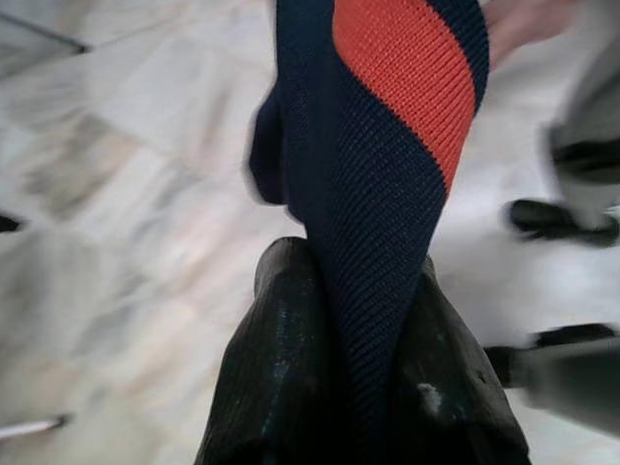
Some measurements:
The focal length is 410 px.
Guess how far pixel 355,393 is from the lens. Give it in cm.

6

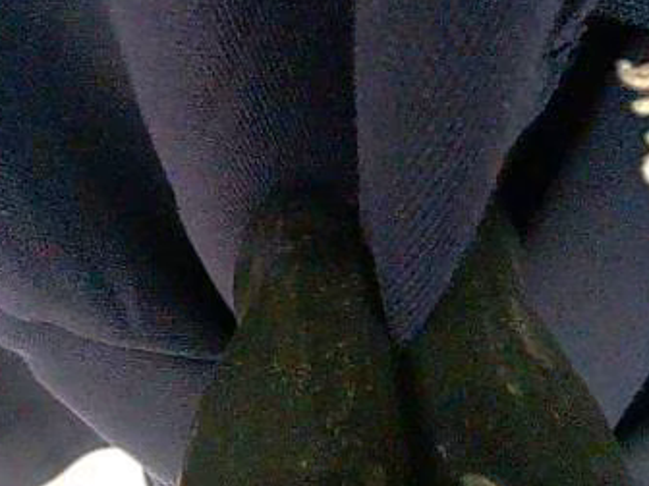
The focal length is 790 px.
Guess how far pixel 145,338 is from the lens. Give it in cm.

12

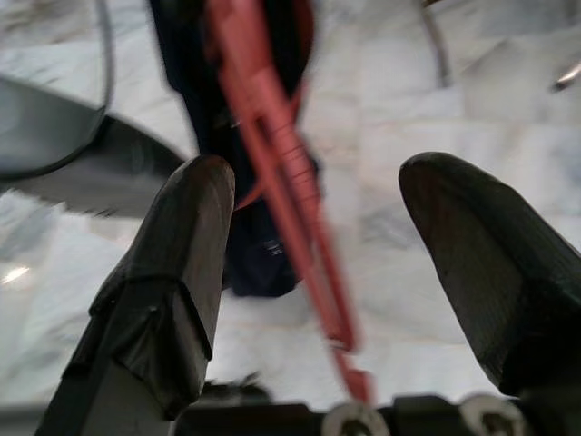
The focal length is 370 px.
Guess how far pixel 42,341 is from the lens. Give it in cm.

84

